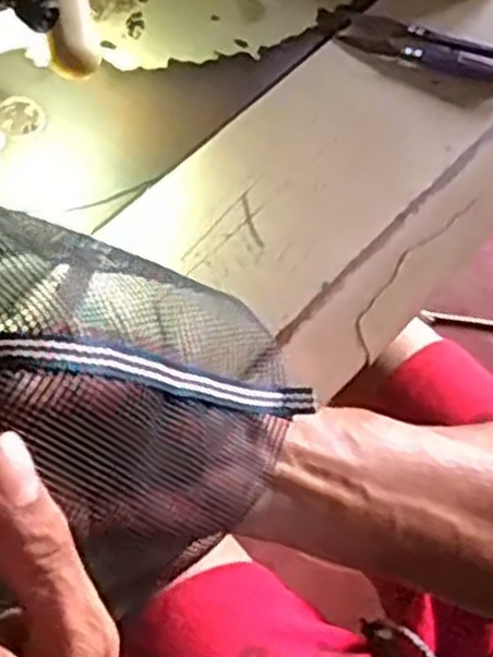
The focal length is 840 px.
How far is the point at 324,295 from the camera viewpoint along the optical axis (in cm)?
38.9

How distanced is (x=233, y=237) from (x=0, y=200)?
110 millimetres

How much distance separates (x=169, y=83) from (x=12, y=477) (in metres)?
0.27

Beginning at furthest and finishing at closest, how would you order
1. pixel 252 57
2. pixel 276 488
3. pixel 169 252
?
pixel 252 57 > pixel 169 252 > pixel 276 488

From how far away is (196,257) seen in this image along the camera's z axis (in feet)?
1.27

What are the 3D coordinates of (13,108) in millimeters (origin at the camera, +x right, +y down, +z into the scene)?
(-114, -108, 397)

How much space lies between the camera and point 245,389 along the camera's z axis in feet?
0.99

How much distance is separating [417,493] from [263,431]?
0.233 ft

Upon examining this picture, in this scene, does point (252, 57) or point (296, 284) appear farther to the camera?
point (252, 57)

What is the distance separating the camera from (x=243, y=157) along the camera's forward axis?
407 millimetres

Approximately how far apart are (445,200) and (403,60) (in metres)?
0.08

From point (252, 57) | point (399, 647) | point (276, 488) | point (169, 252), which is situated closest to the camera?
point (276, 488)

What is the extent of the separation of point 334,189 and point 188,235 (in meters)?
0.08

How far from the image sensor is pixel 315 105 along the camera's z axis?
42.7cm

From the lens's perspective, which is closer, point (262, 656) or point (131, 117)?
point (131, 117)

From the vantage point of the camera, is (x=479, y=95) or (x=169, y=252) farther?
(x=479, y=95)

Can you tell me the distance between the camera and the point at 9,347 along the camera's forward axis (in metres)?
0.22

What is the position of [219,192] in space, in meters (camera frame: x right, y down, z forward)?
(-0.013, -0.065, 0.399)

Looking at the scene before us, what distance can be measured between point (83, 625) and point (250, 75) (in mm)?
299

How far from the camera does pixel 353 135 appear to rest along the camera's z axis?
0.42 meters

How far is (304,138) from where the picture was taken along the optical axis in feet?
1.37

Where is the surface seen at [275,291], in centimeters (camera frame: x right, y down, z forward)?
(1.3, -1.7, 38.6)

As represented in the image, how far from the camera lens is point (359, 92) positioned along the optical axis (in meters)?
0.43
